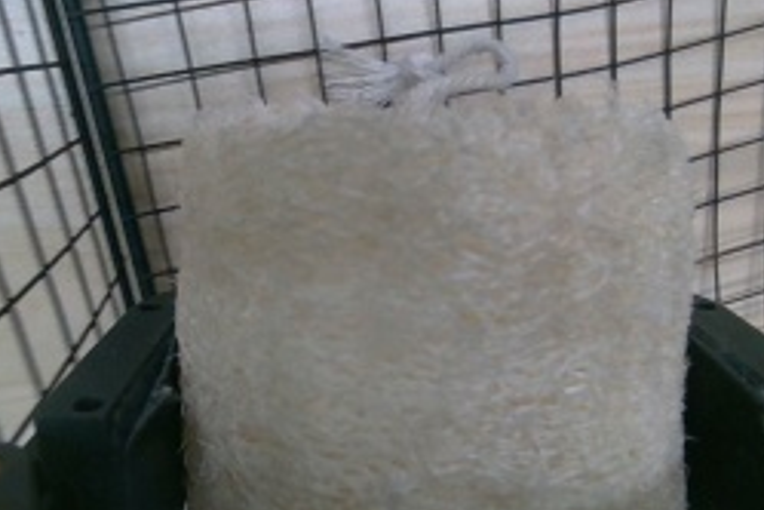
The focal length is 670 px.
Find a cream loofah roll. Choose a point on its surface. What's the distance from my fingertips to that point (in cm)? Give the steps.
Where the fingertips would meet: pixel (413, 333), depth ≈ 11.4 cm
Cream loofah roll: pixel (434, 262), depth ≈ 6.2 cm
Ahead = object depth − fingertip depth = 6.2 − 11.4 = -5.2 cm
Right of the fingertips ≈ -0.2 cm
Down from the fingertips ≈ -1.0 cm
Total distance = √(ahead² + right² + down²) = √((-5.2)² + (-0.2)² + (-1.0)²) = 5.3 cm
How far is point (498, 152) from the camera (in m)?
0.061
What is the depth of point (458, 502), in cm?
6.4
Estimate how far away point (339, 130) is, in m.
0.062
